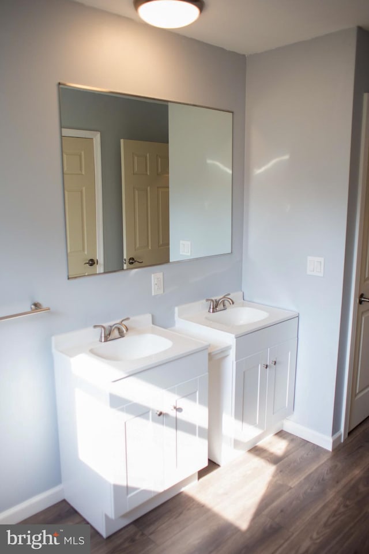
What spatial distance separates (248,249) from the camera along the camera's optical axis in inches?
117

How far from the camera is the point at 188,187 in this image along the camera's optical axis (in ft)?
8.76

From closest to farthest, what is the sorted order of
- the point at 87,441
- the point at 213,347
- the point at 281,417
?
the point at 87,441 → the point at 213,347 → the point at 281,417

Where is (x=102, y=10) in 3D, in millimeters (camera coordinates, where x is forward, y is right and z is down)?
(2055, -375, -1216)

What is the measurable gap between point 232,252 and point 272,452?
124 cm

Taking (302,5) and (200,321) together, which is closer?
(302,5)

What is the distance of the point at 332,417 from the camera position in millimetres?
2627

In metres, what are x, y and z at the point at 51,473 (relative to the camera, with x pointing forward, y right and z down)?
(2.18, -0.64, 0.95)

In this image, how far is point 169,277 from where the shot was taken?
8.41ft

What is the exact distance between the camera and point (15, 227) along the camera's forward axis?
1.90 metres

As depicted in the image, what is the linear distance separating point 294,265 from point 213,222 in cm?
56

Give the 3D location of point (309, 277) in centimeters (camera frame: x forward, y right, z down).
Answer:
(265, 73, 0)

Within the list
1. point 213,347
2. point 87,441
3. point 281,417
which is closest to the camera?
point 87,441

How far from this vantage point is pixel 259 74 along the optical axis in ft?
8.91

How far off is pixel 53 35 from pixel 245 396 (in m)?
2.00

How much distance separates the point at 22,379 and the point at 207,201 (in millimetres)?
1490

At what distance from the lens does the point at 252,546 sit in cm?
194

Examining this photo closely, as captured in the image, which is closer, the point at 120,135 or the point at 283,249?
the point at 120,135

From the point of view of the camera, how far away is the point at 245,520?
6.85 ft

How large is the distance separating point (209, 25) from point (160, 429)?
1.97 metres

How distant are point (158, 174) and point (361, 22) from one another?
125cm

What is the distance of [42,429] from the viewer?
6.93ft

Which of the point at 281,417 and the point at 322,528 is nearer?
the point at 322,528
